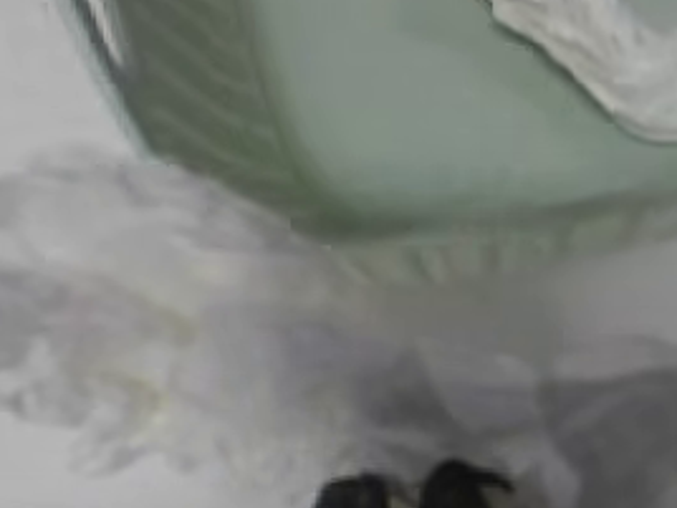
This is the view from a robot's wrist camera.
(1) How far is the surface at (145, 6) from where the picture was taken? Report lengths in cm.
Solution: 25.6 cm.
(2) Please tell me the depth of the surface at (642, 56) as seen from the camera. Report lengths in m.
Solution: 0.274 m.
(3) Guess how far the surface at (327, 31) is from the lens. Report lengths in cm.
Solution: 29.6 cm.
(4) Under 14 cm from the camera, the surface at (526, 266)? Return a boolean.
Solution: False
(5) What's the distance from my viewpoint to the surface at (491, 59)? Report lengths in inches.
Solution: 11.4 in.
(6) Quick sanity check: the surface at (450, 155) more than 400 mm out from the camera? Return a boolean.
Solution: False
